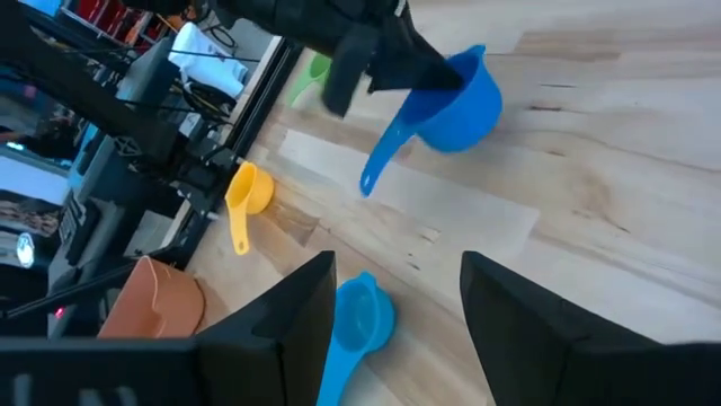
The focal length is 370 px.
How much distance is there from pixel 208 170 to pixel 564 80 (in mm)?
564

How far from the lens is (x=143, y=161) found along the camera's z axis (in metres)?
0.586

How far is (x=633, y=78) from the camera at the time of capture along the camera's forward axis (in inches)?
10.00

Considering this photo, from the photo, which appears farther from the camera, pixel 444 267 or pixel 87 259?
pixel 87 259

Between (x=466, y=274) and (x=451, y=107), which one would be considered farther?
(x=451, y=107)

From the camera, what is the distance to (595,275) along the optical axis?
0.739ft

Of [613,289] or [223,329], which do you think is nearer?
[223,329]

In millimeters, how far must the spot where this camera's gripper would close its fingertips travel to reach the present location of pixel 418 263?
216

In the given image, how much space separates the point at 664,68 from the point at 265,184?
0.455 meters

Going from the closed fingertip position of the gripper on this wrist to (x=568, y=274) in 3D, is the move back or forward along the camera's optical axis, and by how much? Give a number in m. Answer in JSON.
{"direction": "forward", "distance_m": 0.127}

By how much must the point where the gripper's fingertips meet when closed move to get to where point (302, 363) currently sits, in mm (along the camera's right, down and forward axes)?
(-23, 12, -39)

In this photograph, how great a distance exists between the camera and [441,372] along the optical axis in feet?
0.881

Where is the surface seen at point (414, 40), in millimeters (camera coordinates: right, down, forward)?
(40, -136, 297)

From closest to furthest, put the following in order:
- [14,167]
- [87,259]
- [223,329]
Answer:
[223,329]
[87,259]
[14,167]

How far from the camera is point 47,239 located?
1.436m

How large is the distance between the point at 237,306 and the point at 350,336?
0.244 meters

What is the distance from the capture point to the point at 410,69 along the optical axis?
0.292 meters

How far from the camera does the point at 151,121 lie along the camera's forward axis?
563 millimetres

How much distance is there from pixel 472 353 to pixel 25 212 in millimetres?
6265

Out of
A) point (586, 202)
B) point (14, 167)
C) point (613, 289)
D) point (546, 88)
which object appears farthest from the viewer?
point (14, 167)

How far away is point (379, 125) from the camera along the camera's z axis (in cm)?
43.3

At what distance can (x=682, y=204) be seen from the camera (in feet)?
0.686

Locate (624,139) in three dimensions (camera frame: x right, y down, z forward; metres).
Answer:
(0.174, -0.045, 0.243)

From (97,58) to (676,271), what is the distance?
1.676 metres

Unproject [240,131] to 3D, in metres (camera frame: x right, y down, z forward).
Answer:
(-0.237, -0.143, 0.693)

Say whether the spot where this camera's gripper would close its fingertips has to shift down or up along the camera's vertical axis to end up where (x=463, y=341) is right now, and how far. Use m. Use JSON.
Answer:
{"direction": "down", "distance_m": 0.080}

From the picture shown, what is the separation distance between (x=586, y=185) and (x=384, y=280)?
18.1 centimetres
